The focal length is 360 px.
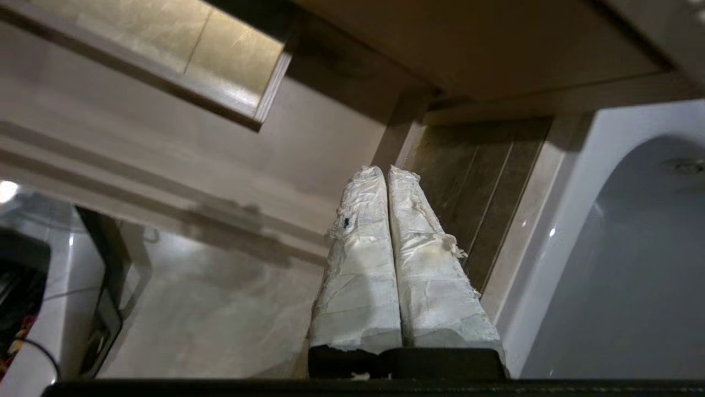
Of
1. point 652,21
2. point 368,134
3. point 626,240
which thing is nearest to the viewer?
point 652,21

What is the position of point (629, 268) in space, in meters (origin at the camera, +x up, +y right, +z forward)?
(-0.189, 0.760, 0.973)

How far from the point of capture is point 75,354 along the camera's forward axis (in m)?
0.69

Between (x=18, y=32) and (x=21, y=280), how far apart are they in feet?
1.48

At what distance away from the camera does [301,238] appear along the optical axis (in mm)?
706

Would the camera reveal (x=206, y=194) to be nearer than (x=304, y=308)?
Yes

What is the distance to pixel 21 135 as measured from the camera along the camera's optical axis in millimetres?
526

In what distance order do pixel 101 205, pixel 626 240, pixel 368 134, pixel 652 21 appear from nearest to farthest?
pixel 652 21
pixel 101 205
pixel 368 134
pixel 626 240

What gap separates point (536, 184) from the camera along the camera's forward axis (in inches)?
21.55

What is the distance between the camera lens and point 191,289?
3.152 feet

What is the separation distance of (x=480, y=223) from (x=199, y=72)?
0.75 m

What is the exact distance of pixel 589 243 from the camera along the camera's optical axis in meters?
1.06

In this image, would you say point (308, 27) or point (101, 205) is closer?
point (101, 205)

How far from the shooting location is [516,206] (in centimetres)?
54.6

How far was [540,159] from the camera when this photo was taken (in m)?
0.55

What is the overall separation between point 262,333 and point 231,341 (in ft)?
0.30

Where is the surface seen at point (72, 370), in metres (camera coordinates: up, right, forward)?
(-0.333, -0.554, 0.689)

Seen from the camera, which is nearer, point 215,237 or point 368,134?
point 215,237

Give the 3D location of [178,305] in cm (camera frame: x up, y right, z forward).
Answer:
(-28.7, -48.1, 96.1)

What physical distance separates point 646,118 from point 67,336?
1.12m

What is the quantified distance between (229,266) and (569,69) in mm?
890

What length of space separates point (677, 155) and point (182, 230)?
945 mm

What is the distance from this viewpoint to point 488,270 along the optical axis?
54.9 cm
